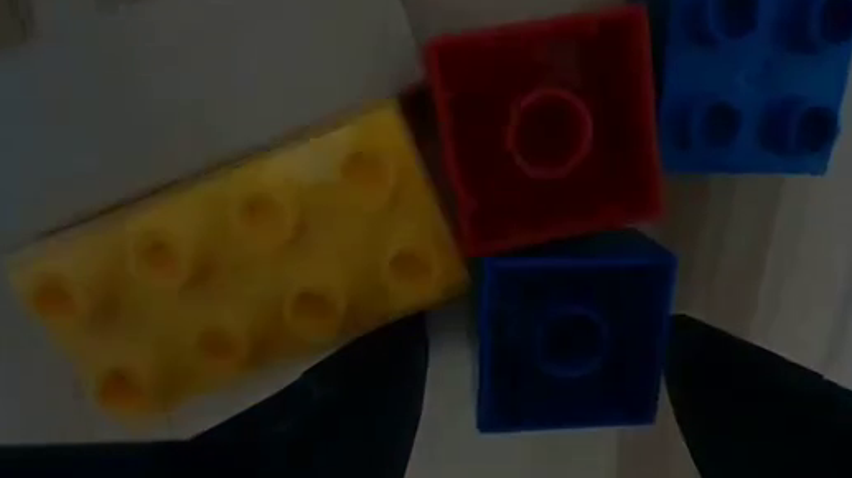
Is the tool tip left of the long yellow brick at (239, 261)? nope
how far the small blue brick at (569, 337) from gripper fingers About 1.9 centimetres straight-line.
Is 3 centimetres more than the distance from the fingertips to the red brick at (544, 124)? nope
